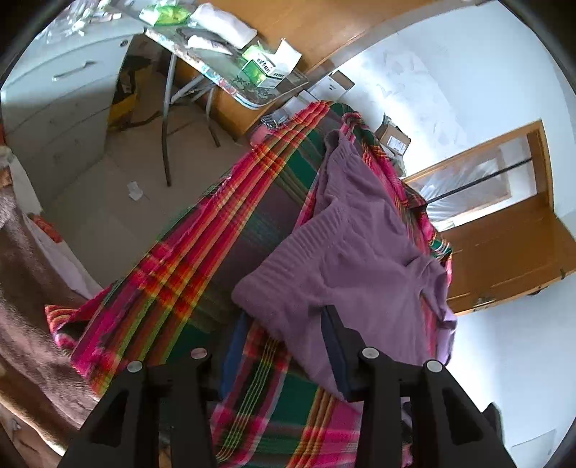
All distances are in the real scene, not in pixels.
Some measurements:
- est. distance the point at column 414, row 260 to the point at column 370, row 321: 19.5 centimetres
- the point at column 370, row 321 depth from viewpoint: 19.2 centimetres
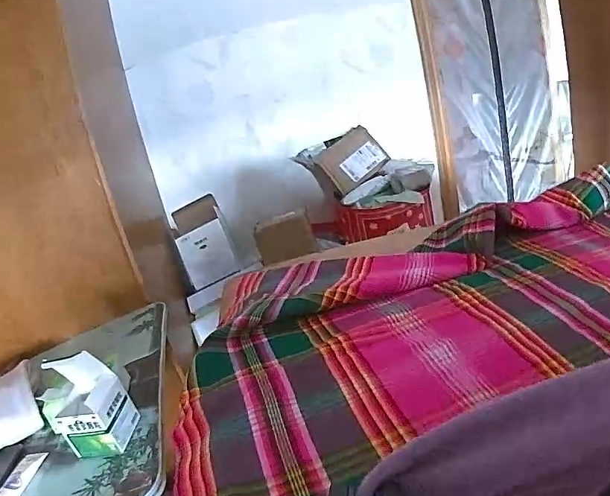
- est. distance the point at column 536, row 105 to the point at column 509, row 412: 216.4 centimetres
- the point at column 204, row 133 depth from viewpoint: 146.6 centimetres
